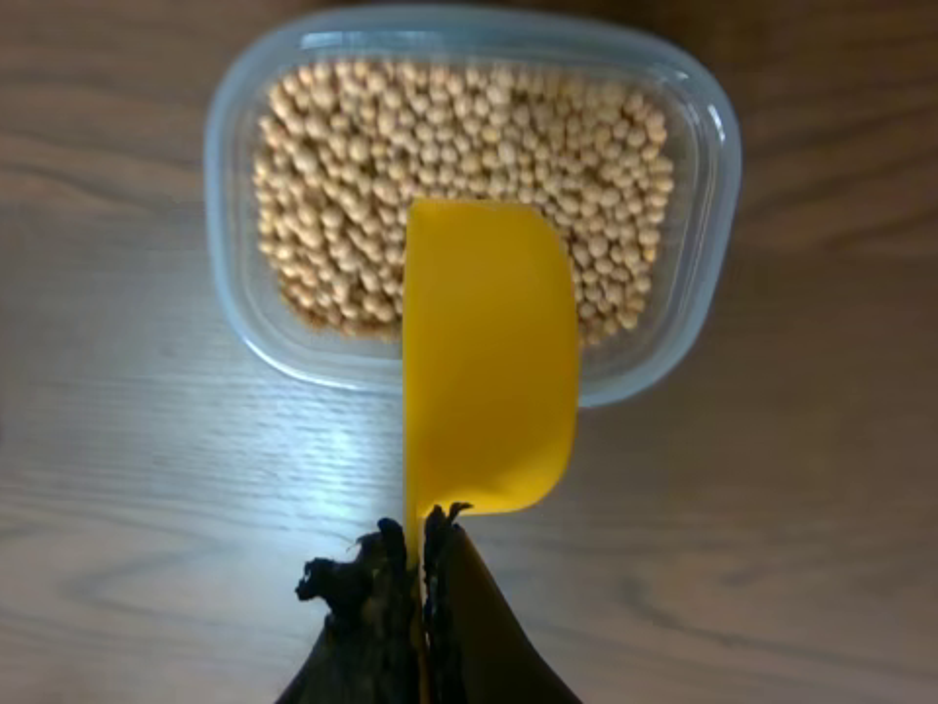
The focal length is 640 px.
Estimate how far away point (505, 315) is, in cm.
10.6
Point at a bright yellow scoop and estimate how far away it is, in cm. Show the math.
Position in the image: (491, 354)
Edges: (405, 375), (577, 375)
Size in the image = 577 - 405 = 172 px
True size ≈ 3.0 cm
Depth = focal length × true size / size in the image = 640 × 3.0 / 172 = 11.2 cm
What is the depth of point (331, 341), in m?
0.227
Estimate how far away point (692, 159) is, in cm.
19.1
